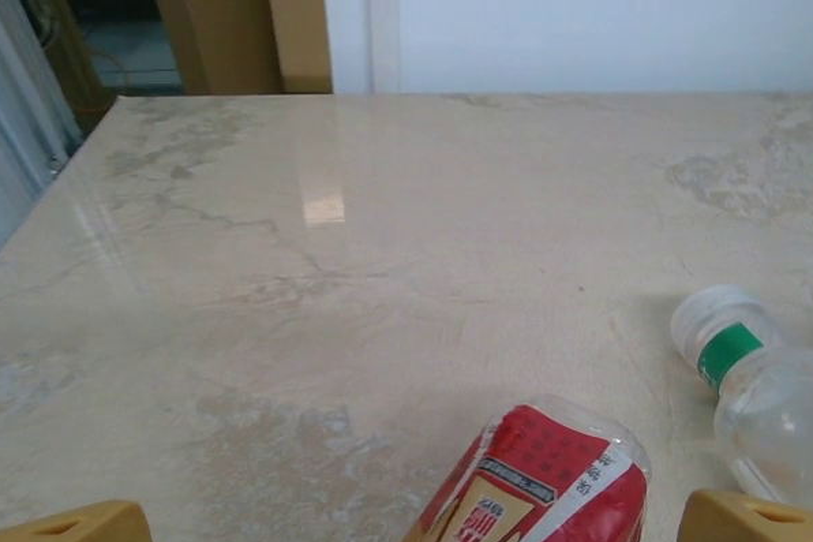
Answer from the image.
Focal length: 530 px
Query: If the white cap at (708,317) were turned to face the red-labelled bottle at (534,534), would it be facing to the left or right in the photo?
Result: left
Query: Reading across the image the way English is read, which one comes later, the red-labelled bottle at (534,534) or the white cap at (708,317)?
Result: the white cap
